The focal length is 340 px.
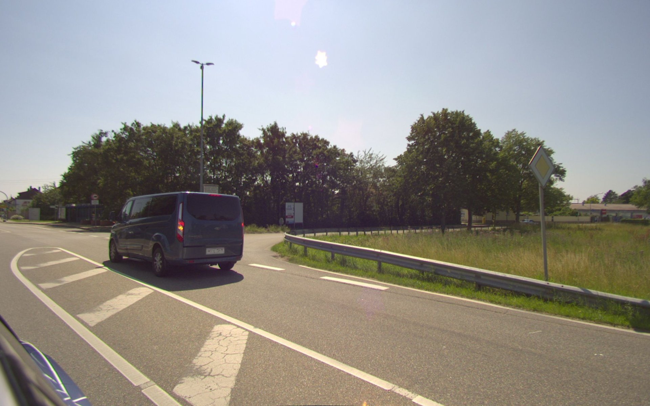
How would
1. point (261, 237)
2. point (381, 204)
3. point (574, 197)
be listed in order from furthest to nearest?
point (574, 197), point (381, 204), point (261, 237)

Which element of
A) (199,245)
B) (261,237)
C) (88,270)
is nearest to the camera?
(199,245)

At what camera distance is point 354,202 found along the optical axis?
49592 millimetres

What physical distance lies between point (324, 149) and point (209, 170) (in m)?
14.5

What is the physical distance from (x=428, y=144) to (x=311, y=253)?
34.4 meters

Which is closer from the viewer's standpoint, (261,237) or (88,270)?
(261,237)

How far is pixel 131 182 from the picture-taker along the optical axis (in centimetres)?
3311

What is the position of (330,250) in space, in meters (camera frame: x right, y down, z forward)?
(0.32, 1.47, 10.48)

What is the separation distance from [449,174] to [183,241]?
3318 cm

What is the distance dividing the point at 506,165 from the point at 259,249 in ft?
139

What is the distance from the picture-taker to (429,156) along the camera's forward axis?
122 ft

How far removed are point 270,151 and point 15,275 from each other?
31573mm

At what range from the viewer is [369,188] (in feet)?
192

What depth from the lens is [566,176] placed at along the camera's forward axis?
51407 mm

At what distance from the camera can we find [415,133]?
3899 cm

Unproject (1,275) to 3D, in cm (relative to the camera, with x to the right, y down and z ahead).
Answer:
(-740, 165, 784)

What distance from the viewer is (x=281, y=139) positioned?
40603mm

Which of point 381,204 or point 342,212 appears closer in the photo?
point 342,212

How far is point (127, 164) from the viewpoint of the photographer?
3297 centimetres

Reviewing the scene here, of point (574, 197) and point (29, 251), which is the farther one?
point (574, 197)

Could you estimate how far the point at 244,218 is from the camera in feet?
23.6

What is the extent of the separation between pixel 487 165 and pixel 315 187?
2263 cm

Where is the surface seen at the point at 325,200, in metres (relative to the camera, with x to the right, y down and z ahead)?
(0.70, -0.21, 44.72)
